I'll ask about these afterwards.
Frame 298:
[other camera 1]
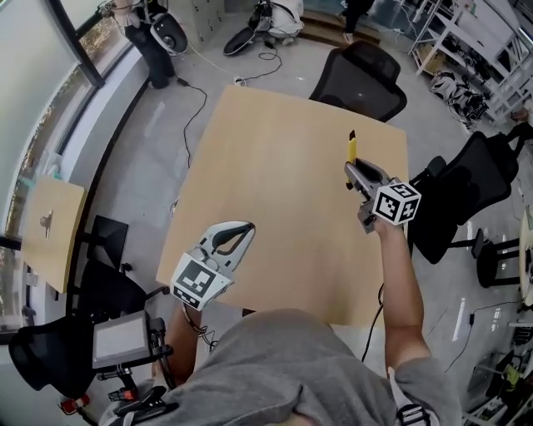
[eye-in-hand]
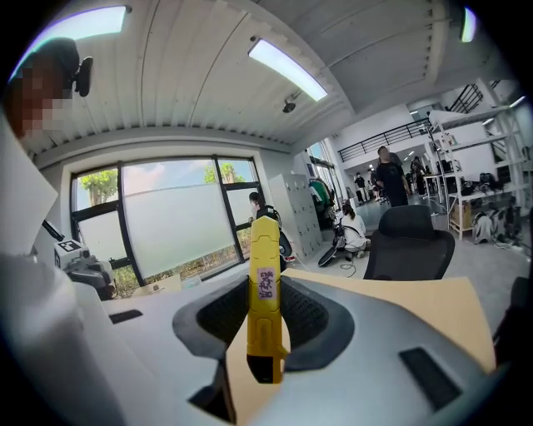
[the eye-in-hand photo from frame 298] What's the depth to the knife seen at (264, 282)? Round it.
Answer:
0.1 m.
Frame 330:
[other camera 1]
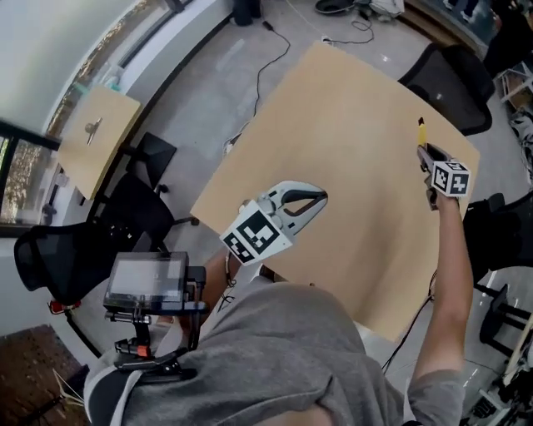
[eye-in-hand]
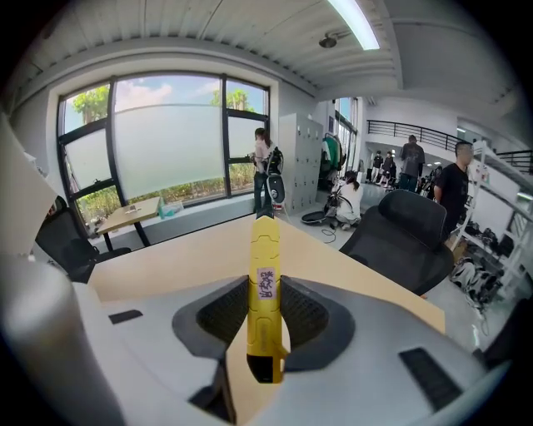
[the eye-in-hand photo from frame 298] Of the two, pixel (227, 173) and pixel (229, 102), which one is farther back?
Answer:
Pixel (227, 173).
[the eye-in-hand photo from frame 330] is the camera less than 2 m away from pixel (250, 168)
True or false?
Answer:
False.
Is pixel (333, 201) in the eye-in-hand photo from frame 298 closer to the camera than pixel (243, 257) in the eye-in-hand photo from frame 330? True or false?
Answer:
False.
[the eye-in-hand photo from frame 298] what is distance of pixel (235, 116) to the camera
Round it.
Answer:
1.8 m.
